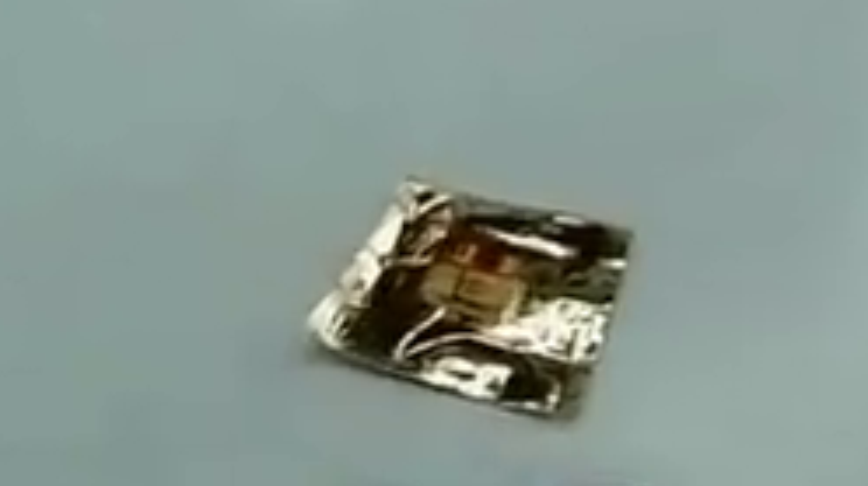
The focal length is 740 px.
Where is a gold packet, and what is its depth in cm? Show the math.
Position in the image: (477, 295)
Edges: (351, 259), (608, 330)
Size in pixels = √((608 - 351)² + (330 - 259)²) = 267 px
Real size ≈ 6.5 cm
Distance from the camera = focal length · real size / size in pixels = 740 · 6.5 / 267 = 18.0 cm
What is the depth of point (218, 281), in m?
0.179
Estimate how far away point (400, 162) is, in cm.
21.4
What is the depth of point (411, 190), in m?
0.203
